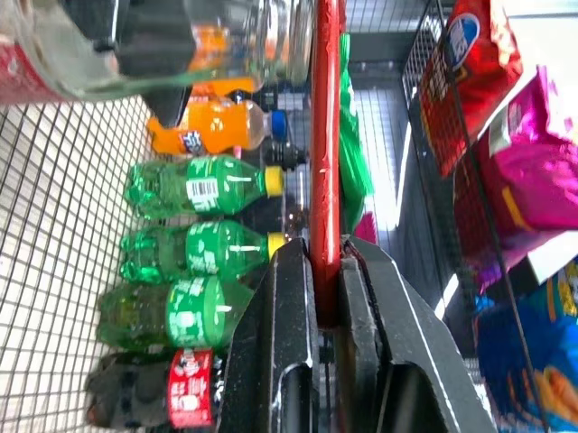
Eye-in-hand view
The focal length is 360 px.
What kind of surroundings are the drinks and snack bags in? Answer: They are in wire mesh baskets or racks.
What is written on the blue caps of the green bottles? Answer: The caps that can be seen on the green bottles are yellow, not blue.
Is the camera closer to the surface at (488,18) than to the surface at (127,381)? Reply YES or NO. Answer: NO
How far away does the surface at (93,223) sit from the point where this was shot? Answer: 30 centimetres
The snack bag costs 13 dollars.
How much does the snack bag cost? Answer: 13 dollars
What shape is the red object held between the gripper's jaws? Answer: It is long, thin and straight, like a stick.
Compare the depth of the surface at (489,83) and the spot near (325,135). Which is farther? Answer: the surface at (489,83)
